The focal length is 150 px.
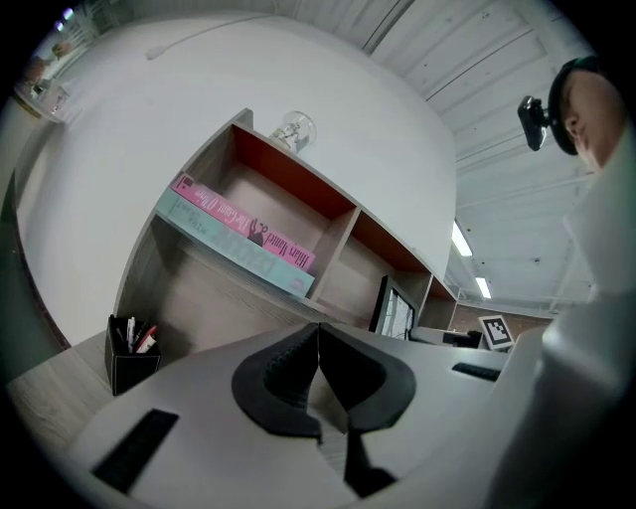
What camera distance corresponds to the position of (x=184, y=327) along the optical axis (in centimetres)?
27.3

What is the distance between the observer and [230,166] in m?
0.310

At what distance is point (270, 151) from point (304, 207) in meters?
0.164

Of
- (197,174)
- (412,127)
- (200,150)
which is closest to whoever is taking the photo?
(200,150)

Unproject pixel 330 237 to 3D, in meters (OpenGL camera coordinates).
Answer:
(0.030, 0.034, -0.330)

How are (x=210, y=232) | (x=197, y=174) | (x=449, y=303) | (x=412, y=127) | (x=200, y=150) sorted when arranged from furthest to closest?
(x=412, y=127) > (x=449, y=303) > (x=197, y=174) > (x=200, y=150) > (x=210, y=232)

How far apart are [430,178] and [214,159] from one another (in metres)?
0.909

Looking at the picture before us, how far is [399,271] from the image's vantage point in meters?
0.481

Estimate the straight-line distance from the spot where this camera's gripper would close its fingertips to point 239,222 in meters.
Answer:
0.166

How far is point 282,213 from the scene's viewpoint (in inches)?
14.40

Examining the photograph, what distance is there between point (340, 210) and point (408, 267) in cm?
29.0

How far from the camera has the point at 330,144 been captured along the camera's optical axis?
16.83 inches

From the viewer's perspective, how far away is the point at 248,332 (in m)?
0.327

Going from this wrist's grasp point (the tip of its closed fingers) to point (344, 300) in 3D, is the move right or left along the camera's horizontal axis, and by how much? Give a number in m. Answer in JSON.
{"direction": "right", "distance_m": 0.072}

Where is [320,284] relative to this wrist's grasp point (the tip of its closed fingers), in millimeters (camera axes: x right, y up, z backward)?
(-2, -3, -147)

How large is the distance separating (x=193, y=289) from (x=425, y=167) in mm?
1057

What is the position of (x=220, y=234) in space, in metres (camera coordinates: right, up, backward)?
(-0.124, 0.023, -0.172)

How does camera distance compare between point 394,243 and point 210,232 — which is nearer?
point 210,232

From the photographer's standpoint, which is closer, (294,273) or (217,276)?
(294,273)

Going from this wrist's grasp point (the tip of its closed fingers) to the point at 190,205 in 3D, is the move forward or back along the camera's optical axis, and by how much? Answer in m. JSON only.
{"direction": "forward", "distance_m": 0.048}

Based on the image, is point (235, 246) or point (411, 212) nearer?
point (235, 246)

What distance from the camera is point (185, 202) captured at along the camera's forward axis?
0.156 metres

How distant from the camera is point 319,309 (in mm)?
254

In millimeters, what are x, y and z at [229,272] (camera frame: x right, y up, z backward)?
(-200, -47, -312)

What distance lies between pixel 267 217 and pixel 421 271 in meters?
0.463

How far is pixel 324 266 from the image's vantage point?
0.273m

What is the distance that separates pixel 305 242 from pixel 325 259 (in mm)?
116
